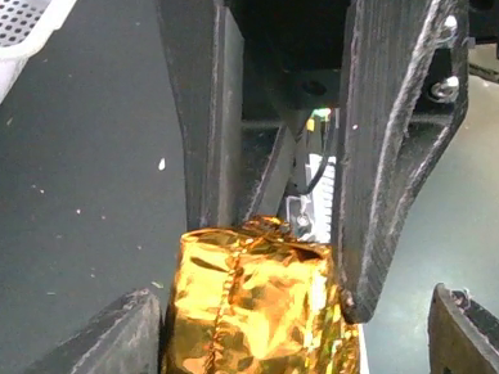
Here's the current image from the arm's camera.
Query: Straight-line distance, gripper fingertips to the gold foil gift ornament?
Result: roughly 1.6 cm
